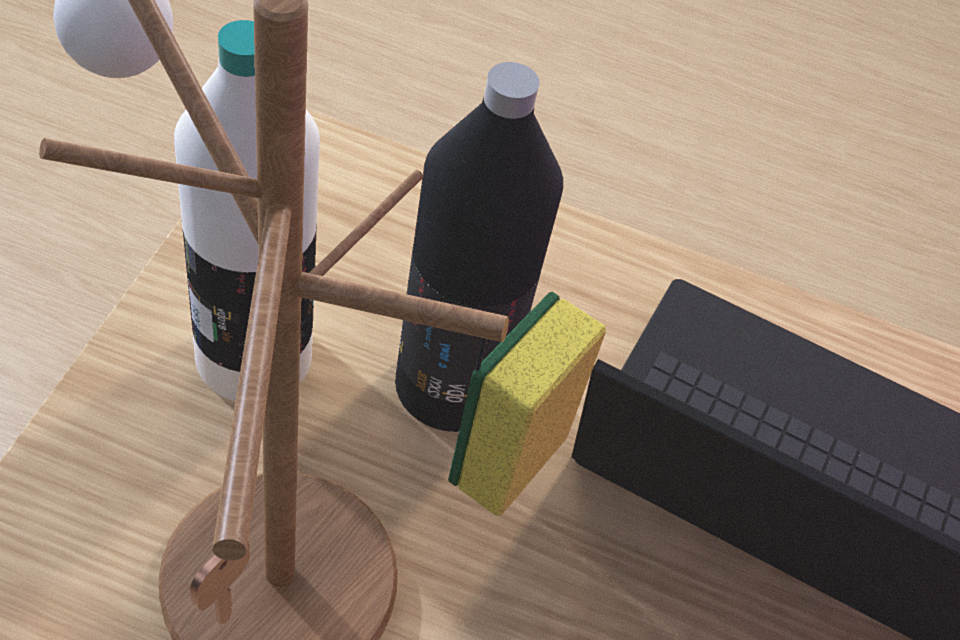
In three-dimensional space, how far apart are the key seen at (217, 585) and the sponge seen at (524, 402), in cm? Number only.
19.9
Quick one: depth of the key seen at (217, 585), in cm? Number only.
39.6
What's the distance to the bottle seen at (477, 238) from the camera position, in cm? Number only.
73.3
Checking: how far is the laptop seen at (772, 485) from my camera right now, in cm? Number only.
73.9
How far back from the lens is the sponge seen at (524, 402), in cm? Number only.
55.7
